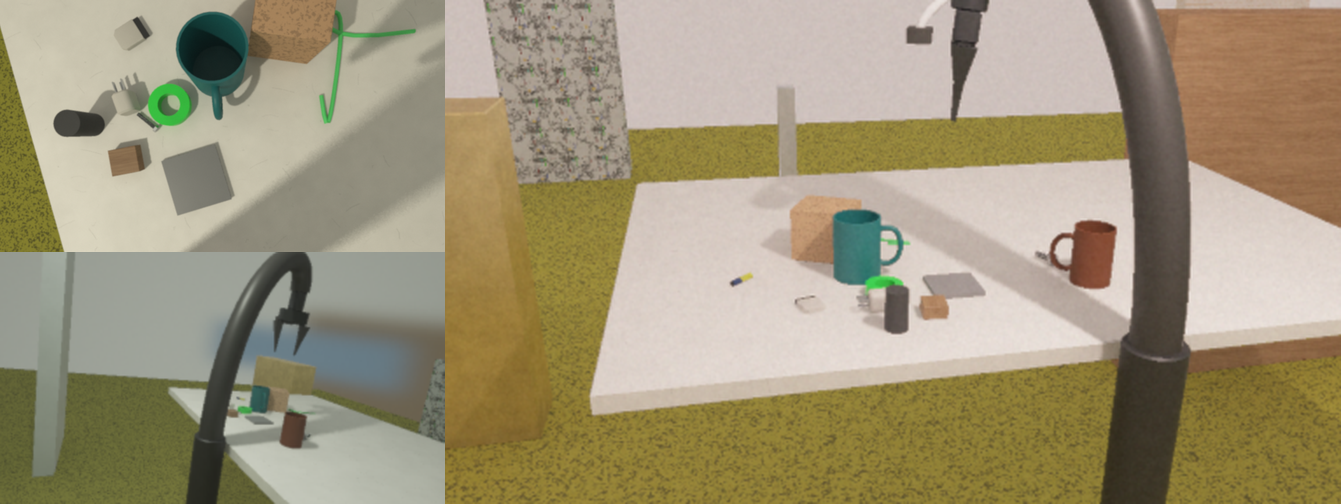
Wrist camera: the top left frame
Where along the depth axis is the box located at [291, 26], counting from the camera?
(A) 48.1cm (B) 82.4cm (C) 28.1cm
C
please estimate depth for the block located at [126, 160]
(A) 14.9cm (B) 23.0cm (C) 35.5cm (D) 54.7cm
C
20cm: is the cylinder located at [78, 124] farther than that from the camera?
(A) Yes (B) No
A
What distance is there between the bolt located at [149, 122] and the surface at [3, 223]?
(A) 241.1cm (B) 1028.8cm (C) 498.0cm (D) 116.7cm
D
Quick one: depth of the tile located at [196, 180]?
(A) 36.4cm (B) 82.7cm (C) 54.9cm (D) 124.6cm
A
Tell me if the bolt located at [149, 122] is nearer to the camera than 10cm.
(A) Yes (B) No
B
